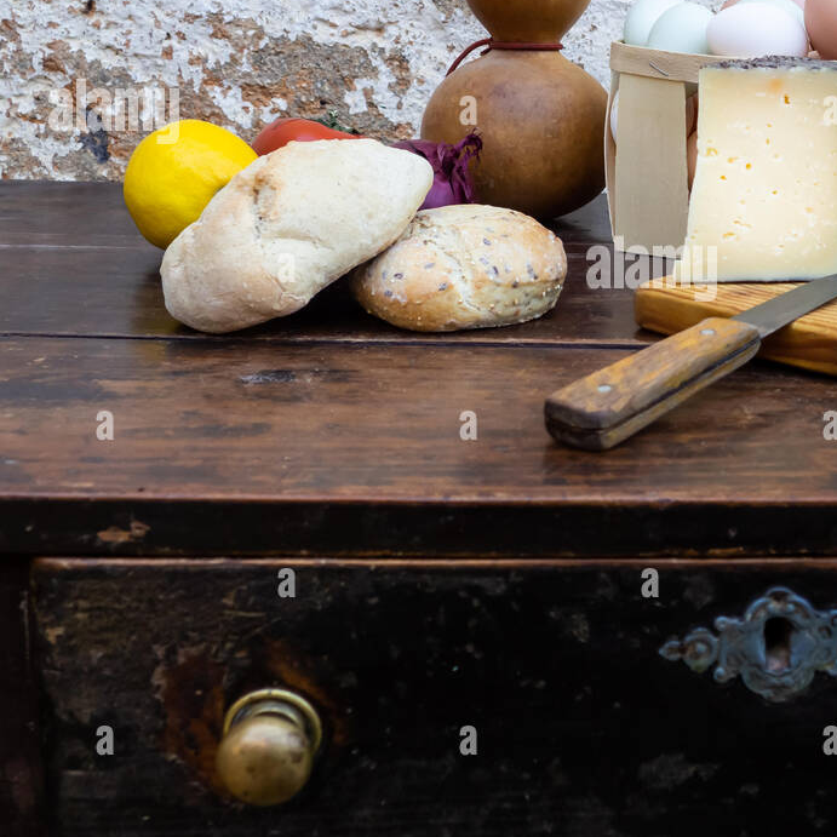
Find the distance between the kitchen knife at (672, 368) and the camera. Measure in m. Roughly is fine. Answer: 0.71 m.
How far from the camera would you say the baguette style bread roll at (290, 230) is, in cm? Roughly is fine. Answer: 79 cm.
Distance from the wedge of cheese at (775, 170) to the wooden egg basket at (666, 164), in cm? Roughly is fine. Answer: 9 cm.
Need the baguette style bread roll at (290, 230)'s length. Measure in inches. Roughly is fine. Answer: 5 in.
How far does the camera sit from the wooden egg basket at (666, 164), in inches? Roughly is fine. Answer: 36 in.
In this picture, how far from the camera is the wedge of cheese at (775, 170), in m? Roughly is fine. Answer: 0.85 m.
